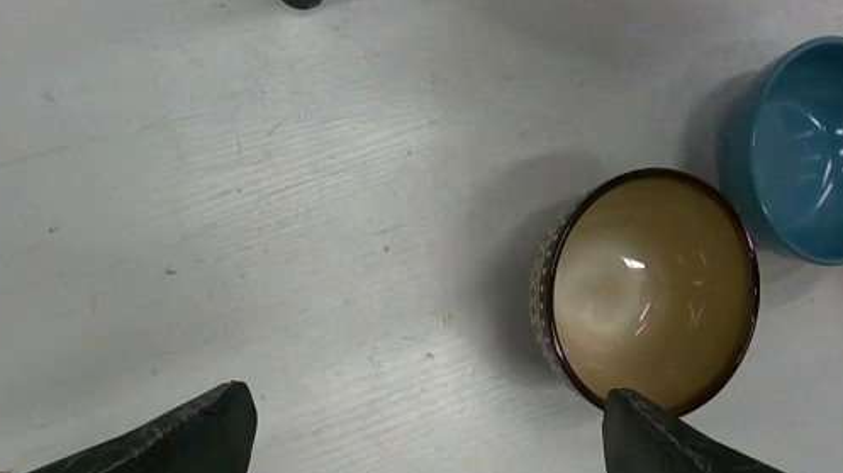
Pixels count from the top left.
In the camera image, is the blue bowl @ (821, 134) up or down from the brown bowl @ (643, 287)?
up
Going by the photo, to move the brown bowl @ (643, 287) to where the blue bowl @ (821, 134) is, would you go right or left?
right
